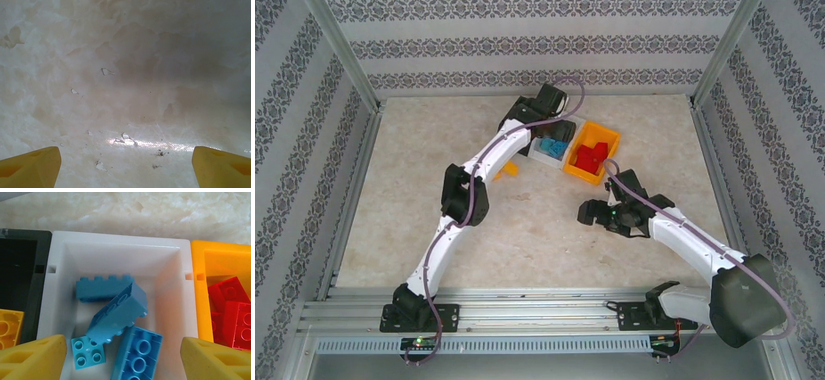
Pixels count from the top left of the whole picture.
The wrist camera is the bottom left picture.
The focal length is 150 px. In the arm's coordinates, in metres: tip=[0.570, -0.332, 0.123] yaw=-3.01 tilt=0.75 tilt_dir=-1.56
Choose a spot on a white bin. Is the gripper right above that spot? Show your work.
White bin: pixel (117, 250)
Where the gripper would land: (115, 338)
Gap right in the picture ≈ -0.003 m
Gap up in the picture ≈ 0.078 m
Picture right, in the arm's axes = (cos(yaw), sin(yaw)) = (cos(-3.01), sin(-3.01)) = (-0.991, -0.131)
Picture up, in the arm's axes = (-sin(yaw), cos(yaw)) = (0.131, -0.991)
Move = gap right × picture right + gap up × picture up = -0.003 × (-0.991, -0.131) + 0.078 × (0.131, -0.991) = (0.013, -0.077) m
Target = tip + move = (0.570, -0.332) + (0.013, -0.077) = (0.583, -0.409) m
Distance to move = √(0.013² + (-0.077)²) = 0.078 m
Lined up (within 0.02 m)? 0.078 ≥ 0.02, so no
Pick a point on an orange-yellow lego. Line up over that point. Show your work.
Orange-yellow lego: pixel (8, 329)
Where the gripper would land: (115, 338)
Gap right in the picture ≈ -0.093 m
Gap up in the picture ≈ 0.008 m
Picture right, in the arm's axes = (cos(yaw), sin(yaw)) = (cos(-3.01), sin(-3.01)) = (-0.991, -0.131)
Picture up, in the arm's axes = (-sin(yaw), cos(yaw)) = (0.131, -0.991)
Move = gap right × picture right + gap up × picture up = -0.093 × (-0.991, -0.131) + 0.008 × (0.131, -0.991) = (0.093, 0.004) m
Target = tip + move = (0.570, -0.332) + (0.093, 0.004) = (0.663, -0.328) m
Distance to move = √(0.093² + 0.004²) = 0.093 m
Already lined up (within 0.02 m)? 0.093 ≥ 0.02, so no
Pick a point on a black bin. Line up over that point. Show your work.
Black bin: pixel (23, 262)
Where the gripper would land: (115, 338)
Gap right in the picture ≈ -0.106 m
Gap up in the picture ≈ 0.081 m
Picture right, in the arm's axes = (cos(yaw), sin(yaw)) = (cos(-3.01), sin(-3.01)) = (-0.991, -0.131)
Picture up, in the arm's axes = (-sin(yaw), cos(yaw)) = (0.131, -0.991)
Move = gap right × picture right + gap up × picture up = -0.106 × (-0.991, -0.131) + 0.081 × (0.131, -0.991) = (0.116, -0.066) m
Target = tip + move = (0.570, -0.332) + (0.116, -0.066) = (0.686, -0.398) m
Distance to move = √(0.116² + (-0.066)²) = 0.133 m
Already lined up (within 0.02 m)? 0.133 ≥ 0.02, so no
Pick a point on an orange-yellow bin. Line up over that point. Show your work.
Orange-yellow bin: pixel (219, 258)
Where the gripper would land: (115, 338)
Gap right in the picture ≈ 0.099 m
Gap up in the picture ≈ 0.077 m
Picture right, in the arm's axes = (cos(yaw), sin(yaw)) = (cos(-3.01), sin(-3.01)) = (-0.991, -0.131)
Picture up, in the arm's axes = (-sin(yaw), cos(yaw)) = (0.131, -0.991)
Move = gap right × picture right + gap up × picture up = 0.099 × (-0.991, -0.131) + 0.077 × (0.131, -0.991) = (-0.088, -0.089) m
Target = tip + move = (0.570, -0.332) + (-0.088, -0.089) = (0.482, -0.421) m
Distance to move = √((-0.088)² + (-0.089)²) = 0.125 m
Already lined up (within 0.02 m)? 0.125 ≥ 0.02, so no
